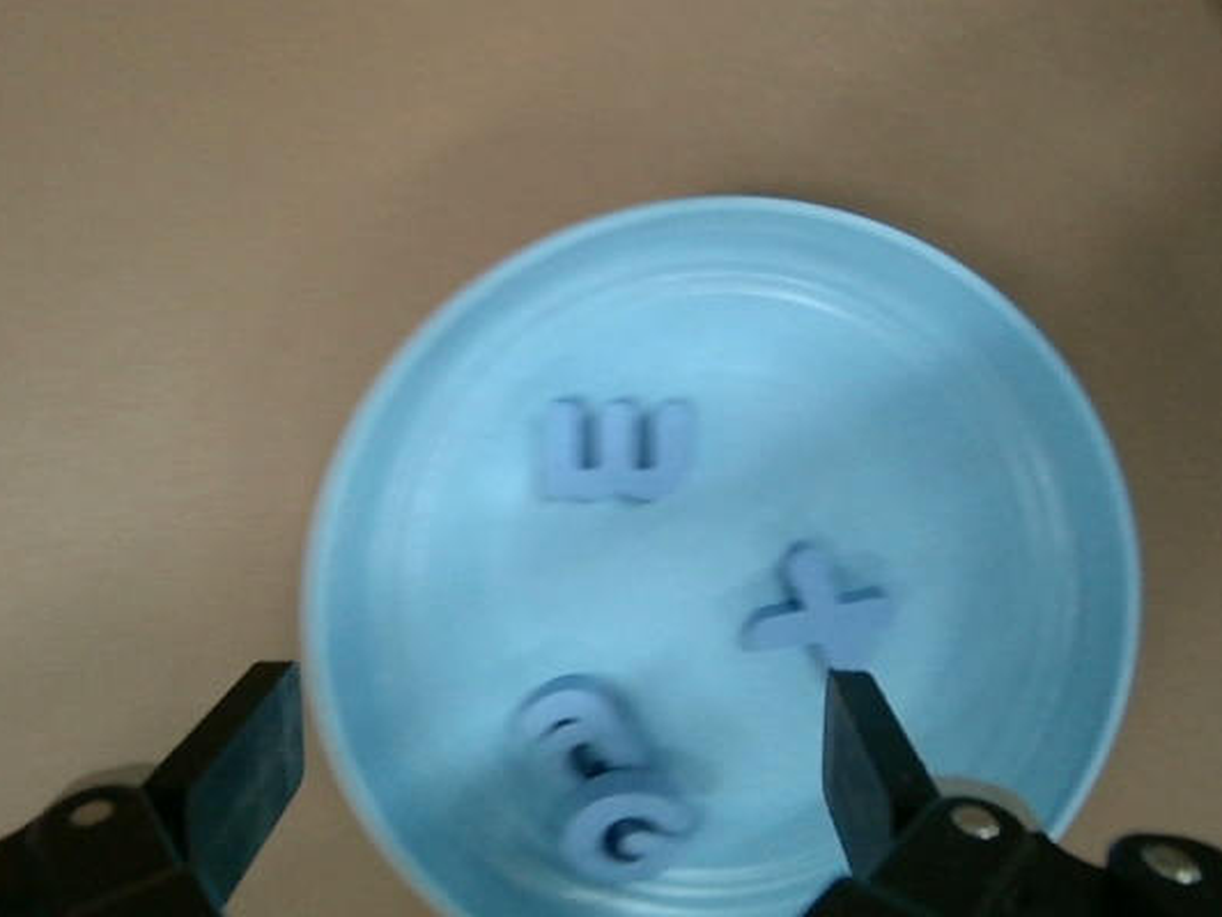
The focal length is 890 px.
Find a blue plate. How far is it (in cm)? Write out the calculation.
Position in the image: (876, 412)
Edges: (311, 557), (1135, 557)
Size in pixels = 1135 - 311 = 824 px
Real size ≈ 19.5 cm
Distance = focal length · real size / size in pixels = 890 · 19.5 / 824 = 21.1 cm
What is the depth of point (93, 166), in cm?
22.3
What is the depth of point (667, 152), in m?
0.227
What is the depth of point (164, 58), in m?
0.222
